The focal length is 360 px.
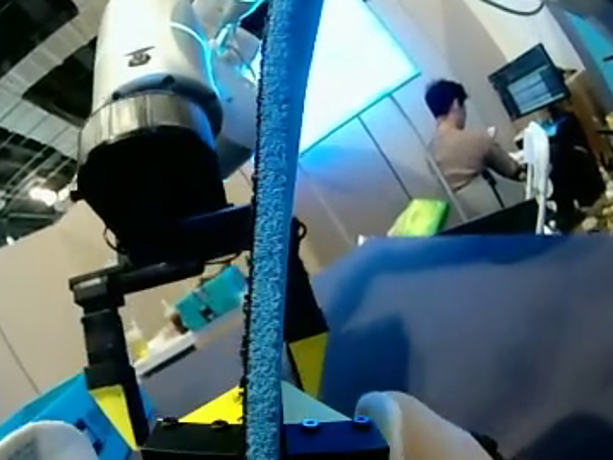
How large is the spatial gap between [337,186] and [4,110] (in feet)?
16.73

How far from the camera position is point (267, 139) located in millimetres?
65

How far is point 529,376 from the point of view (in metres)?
0.21

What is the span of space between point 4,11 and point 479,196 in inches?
210.27

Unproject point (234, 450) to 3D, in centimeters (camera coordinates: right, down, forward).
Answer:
(-1.5, 5.0, 7.0)

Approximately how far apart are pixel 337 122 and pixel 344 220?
0.61m

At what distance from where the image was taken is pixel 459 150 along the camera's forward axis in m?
1.65

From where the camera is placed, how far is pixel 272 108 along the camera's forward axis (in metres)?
0.06

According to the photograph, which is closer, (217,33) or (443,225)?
(217,33)

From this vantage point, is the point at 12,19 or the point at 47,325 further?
the point at 12,19

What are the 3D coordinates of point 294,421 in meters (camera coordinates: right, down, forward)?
(-0.002, 0.051, 0.088)

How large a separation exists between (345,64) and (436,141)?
0.60 m

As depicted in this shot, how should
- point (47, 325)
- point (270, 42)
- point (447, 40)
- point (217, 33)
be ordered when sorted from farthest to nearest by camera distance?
point (447, 40)
point (47, 325)
point (217, 33)
point (270, 42)

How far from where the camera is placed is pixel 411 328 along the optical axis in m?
0.39

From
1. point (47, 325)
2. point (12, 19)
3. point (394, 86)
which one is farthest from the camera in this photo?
point (12, 19)

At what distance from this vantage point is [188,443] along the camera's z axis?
0.07 m

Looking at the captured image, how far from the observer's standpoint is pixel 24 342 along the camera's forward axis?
5.845 ft

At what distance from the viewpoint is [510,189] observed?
1645 mm

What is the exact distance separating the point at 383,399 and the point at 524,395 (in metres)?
0.17

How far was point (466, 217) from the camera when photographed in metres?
1.84

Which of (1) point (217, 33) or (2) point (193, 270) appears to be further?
(1) point (217, 33)

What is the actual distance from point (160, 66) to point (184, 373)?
0.73m

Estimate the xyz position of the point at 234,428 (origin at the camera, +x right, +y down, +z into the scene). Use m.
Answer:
(-0.017, 0.049, 0.079)
